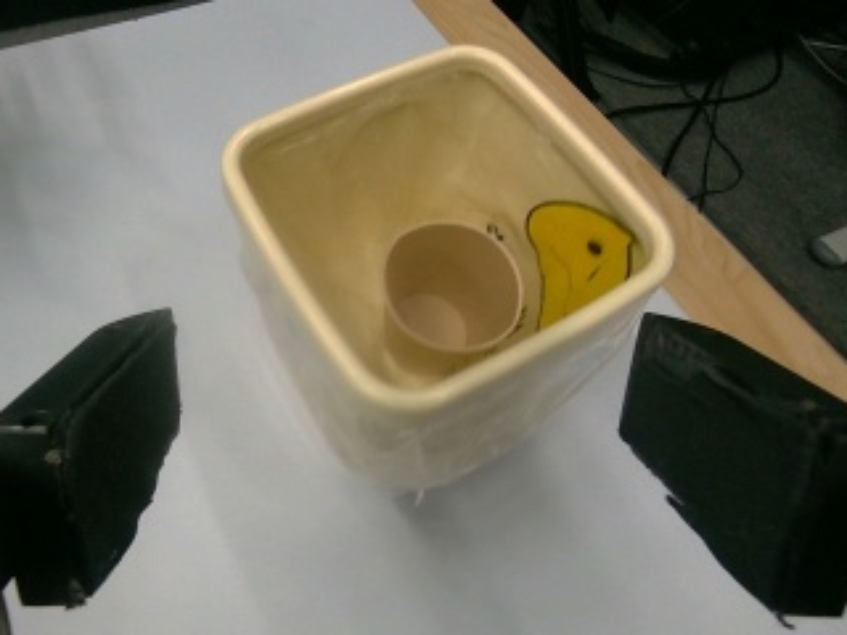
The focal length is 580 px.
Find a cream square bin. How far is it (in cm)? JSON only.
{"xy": [435, 141], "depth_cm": 32.5}
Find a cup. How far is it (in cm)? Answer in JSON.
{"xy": [451, 271], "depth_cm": 33.7}
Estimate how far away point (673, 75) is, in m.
1.469
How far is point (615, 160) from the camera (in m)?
0.490
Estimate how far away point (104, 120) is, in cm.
45.7
